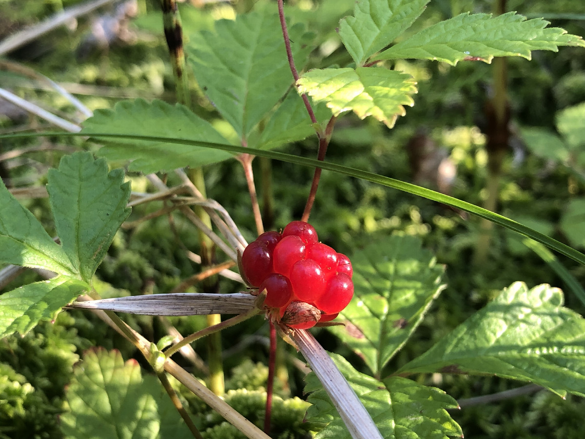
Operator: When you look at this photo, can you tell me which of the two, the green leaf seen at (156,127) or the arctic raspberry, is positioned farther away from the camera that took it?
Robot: green leaf
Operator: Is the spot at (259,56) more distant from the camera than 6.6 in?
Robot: No.
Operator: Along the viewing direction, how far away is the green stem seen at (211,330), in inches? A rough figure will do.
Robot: 3
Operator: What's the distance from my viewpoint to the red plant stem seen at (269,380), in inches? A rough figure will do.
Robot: 3
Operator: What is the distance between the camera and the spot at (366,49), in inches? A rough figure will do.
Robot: 3
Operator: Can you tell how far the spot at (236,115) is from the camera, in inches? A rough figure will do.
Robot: 4
